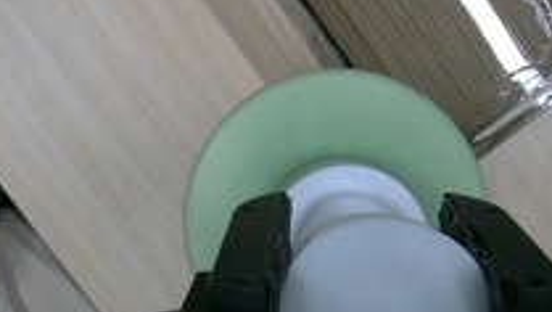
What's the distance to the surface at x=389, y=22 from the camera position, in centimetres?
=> 34.8 centimetres.
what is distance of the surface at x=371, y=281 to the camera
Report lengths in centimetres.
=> 8.5 centimetres.
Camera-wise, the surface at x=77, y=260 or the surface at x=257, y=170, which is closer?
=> The surface at x=257, y=170.
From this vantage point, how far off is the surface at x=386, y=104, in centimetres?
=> 16.4 centimetres.
